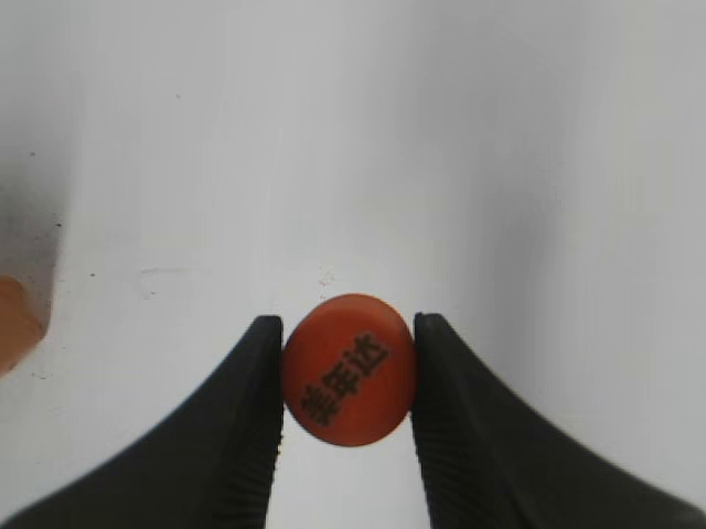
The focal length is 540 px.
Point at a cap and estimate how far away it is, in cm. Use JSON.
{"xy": [350, 369], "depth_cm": 10.8}
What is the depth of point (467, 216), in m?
0.30
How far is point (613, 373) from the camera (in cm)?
30.2
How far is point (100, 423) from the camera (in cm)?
31.8
